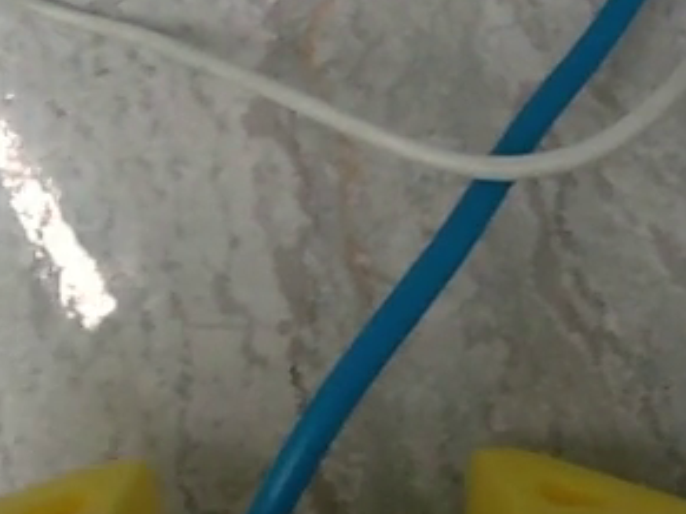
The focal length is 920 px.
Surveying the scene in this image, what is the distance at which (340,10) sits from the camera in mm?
91

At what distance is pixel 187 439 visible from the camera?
0.328 ft

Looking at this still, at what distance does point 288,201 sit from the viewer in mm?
95

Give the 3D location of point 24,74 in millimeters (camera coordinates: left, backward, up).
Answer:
(34, -94, 19)

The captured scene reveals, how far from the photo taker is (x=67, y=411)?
100mm

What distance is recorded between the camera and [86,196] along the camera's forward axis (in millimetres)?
96

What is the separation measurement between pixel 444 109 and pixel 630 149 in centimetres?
1.9

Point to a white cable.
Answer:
(128,34)

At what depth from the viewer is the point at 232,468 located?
0.328 ft

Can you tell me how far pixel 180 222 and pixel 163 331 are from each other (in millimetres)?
12

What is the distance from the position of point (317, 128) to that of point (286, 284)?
1.6cm

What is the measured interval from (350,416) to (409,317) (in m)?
0.013

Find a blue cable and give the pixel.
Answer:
(581,55)

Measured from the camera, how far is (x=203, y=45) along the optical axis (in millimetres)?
93

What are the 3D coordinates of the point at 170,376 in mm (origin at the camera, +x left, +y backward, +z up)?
(18, -99, -12)

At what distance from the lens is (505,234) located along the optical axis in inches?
3.69
